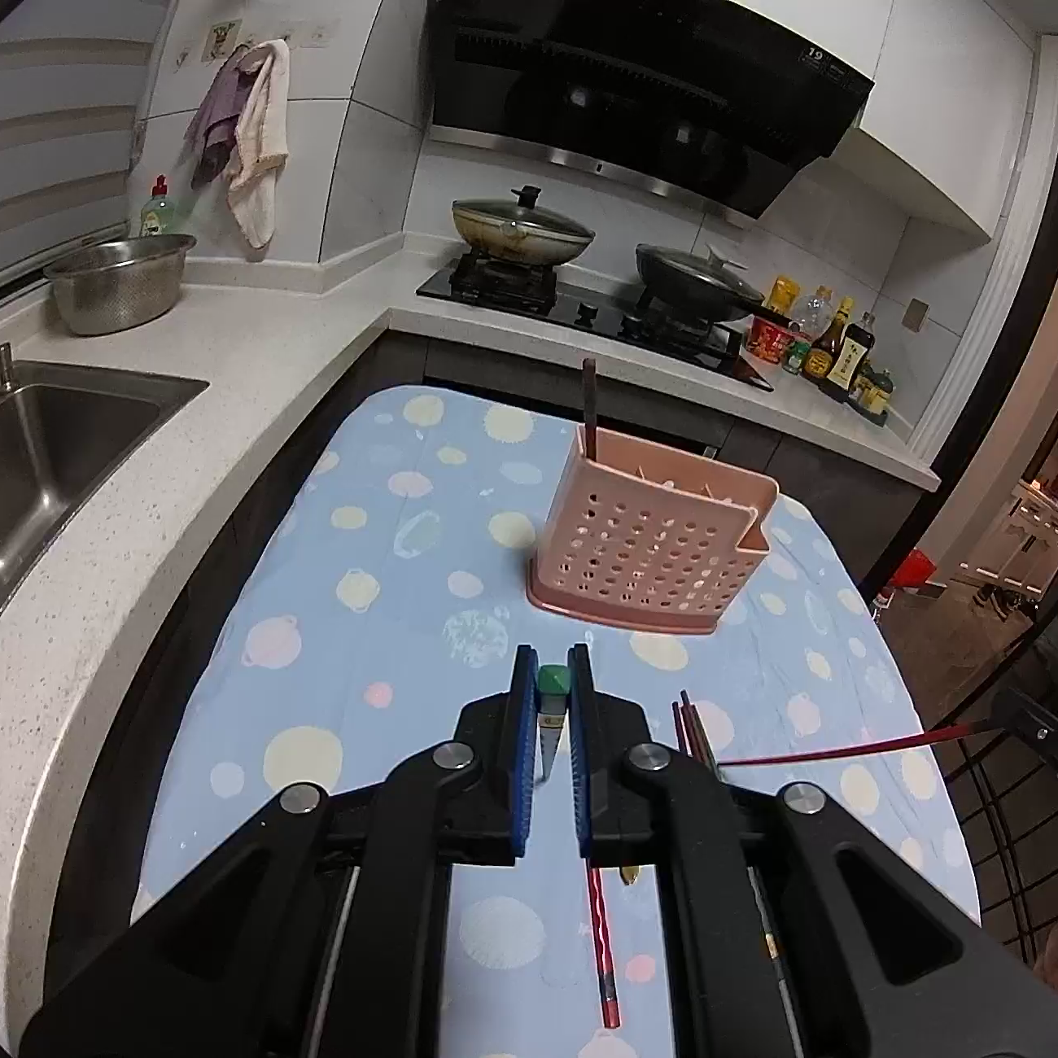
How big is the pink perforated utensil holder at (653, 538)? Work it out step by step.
True size: about 15.9 cm
Opposite edges: (629, 627), (679, 450)
Apparent size = sqrt((679 - 629)^2 + (627 - 450)^2) = 184 px
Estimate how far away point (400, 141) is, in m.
0.855
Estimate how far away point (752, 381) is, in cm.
96.9
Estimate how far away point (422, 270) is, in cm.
101.4
